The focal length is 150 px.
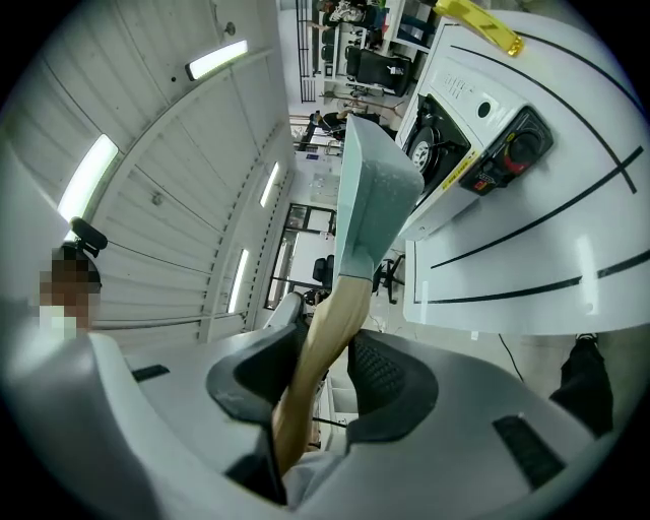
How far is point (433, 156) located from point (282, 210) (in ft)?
15.10

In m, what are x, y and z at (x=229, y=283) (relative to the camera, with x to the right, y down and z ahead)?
(-1.954, 0.591, 2.824)

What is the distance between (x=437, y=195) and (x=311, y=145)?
6.01 m

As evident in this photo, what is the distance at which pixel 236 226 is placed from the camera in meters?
2.50

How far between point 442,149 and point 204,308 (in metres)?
3.10

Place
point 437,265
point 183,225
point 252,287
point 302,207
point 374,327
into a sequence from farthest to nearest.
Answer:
1. point 302,207
2. point 252,287
3. point 374,327
4. point 183,225
5. point 437,265

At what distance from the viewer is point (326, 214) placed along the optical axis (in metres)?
4.63

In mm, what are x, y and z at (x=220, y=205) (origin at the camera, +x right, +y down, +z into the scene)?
(-1722, -824, 2207)

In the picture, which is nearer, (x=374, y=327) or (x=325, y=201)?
(x=374, y=327)

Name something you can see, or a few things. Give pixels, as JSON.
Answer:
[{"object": "handle", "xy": [326, 334]}, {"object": "pan", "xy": [371, 193]}, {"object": "stove", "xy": [477, 131]}]

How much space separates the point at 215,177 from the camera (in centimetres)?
191.7

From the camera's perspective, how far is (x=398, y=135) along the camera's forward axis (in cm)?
57.8

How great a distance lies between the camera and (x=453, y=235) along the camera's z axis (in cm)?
24.5

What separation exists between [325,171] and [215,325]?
508.5 cm

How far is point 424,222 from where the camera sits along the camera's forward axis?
274mm

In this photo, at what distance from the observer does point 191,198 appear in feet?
5.19

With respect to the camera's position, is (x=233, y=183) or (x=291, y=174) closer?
(x=233, y=183)

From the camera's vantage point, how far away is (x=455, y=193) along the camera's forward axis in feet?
0.59
